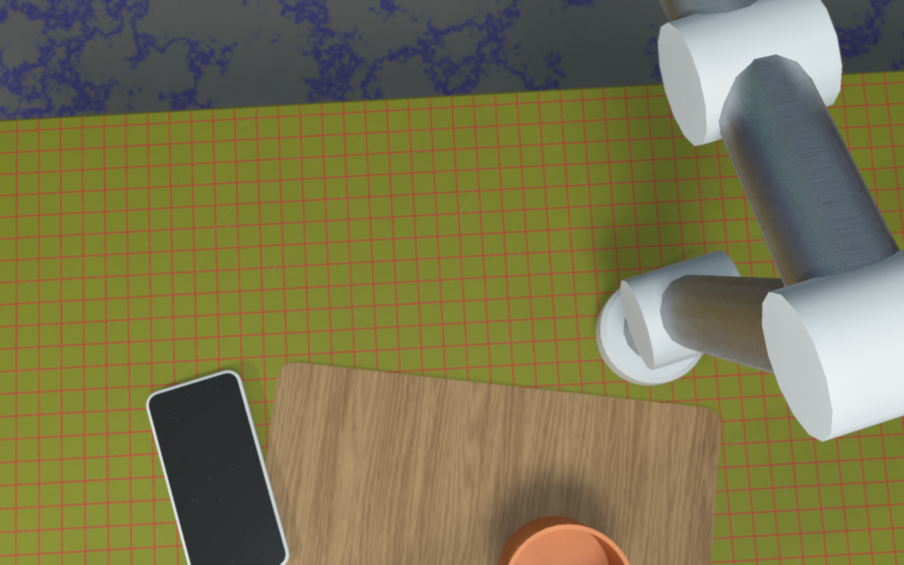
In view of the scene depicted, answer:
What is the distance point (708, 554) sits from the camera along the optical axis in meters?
0.839

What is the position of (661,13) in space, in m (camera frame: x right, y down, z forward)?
(0.307, -0.395, 1.654)

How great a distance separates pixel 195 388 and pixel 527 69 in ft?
3.060

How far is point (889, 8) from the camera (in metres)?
1.655

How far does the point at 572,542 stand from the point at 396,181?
30.7 cm

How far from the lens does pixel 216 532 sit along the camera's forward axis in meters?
0.834

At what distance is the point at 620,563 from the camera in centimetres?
75.7

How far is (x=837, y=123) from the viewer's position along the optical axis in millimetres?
891

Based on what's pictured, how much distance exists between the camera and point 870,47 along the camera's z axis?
164.6 centimetres

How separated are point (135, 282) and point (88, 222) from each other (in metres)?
0.061

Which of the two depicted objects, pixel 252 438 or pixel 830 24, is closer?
pixel 830 24

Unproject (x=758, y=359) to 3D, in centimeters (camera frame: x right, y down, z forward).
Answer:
(14.2, 3.6, 52.4)

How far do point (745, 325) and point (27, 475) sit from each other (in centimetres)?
57.5

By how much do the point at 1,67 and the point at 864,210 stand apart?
1475mm

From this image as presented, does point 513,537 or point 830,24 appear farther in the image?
point 513,537

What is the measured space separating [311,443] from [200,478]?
0.281ft

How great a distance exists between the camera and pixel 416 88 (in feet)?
5.372

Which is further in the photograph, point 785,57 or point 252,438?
point 252,438

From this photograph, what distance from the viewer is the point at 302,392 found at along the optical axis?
0.858 m

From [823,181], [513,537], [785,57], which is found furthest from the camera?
[513,537]

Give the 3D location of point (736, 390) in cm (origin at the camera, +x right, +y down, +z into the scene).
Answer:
(21.7, 8.3, 86.0)

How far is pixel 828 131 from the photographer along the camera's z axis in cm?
48.0

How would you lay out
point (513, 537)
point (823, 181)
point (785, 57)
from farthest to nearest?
1. point (513, 537)
2. point (785, 57)
3. point (823, 181)
